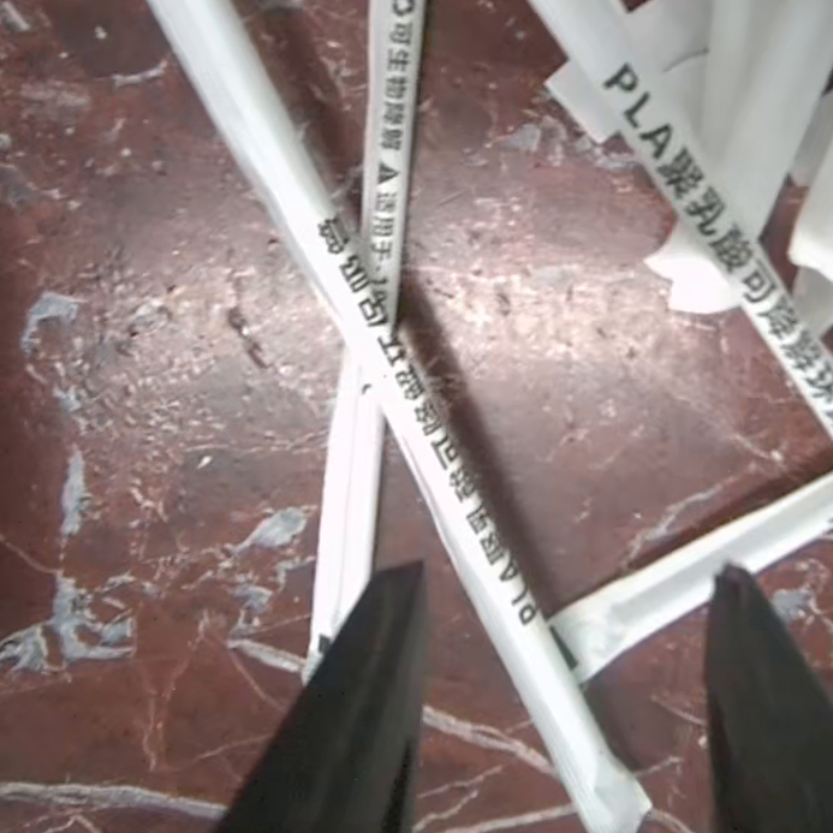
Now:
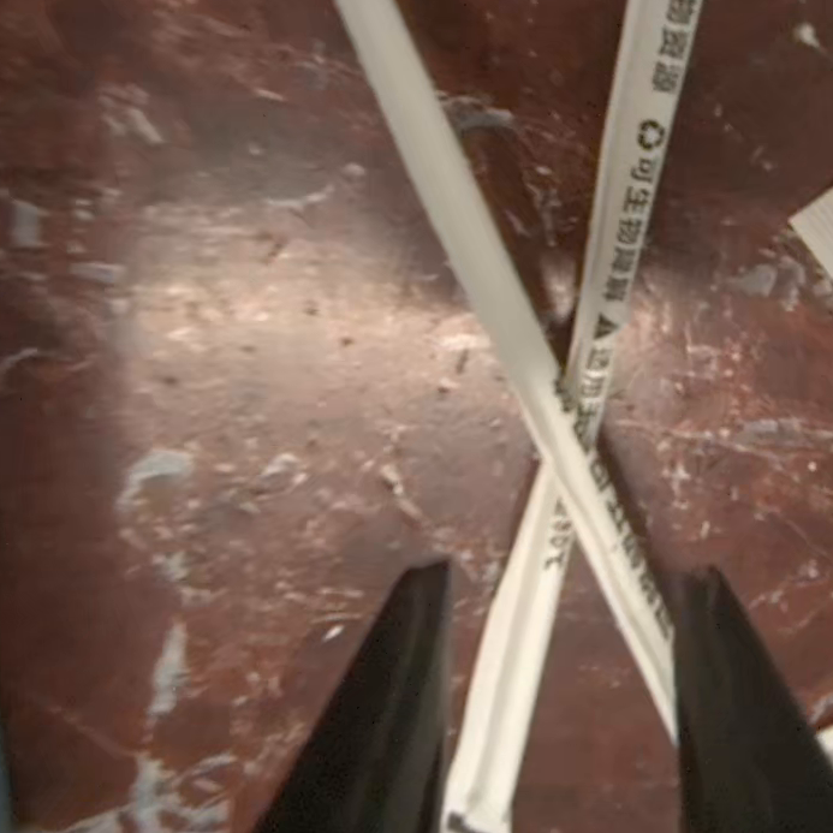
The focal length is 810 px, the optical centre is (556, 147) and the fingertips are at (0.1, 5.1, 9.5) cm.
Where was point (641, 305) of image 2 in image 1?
[429, 162]
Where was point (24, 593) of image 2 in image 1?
out of view
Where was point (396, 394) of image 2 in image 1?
[235, 244]
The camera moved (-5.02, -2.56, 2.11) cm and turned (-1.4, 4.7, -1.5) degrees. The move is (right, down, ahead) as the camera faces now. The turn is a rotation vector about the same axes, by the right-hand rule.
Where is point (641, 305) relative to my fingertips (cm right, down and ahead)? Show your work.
In image 1: (429, 162)
Lens distortion: small
Corrected for the turn = (429, 162) rotated by (1.4, -4.7, 1.5) degrees = (360, 138)
Disparity in x = 360 - 641 = -281 px
Pixels from centre = 360 - 556 = -196 px
Depth = (focal length * move right - pixels from centre * move ahead) / disparity = (810 * (-5.02) - (-196) * 2.11) / (-281) = (-4066.2 - (-413.56)) / (-281) = -3652.64 / (-281) = 13.0 cm
Right of the camera = (x - centre x) * depth / focal length = (641 - 556) * 13.0 / 810 = 1.4 cm
Down from the camera = (y - centre y) * depth / focal length = (305 - 147) * 13.0 / 810 = 2.5 cm
From the fingertips = (right, down, depth) - fingertips = (1.4, 2.5, 13.0) - (0.1, 5.1, 9.5) = (1.3, -2.6, 3.5) cm
Between the fingers? no
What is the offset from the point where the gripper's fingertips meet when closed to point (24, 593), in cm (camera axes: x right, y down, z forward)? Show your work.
In image 1: out of view, so can't triangulate
Depth ≈ 14.0 cm
Right of the camera ≈ -9.2 cm
Down from the camera ≈ 7.2 cm
From the fingertips = (right, down, depth) - fingertips = (-9.2, 7.2, 14.0) - (0.1, 5.1, 9.5) = (-9.3, 2.1, 4.5) cm
Between the fingers? no
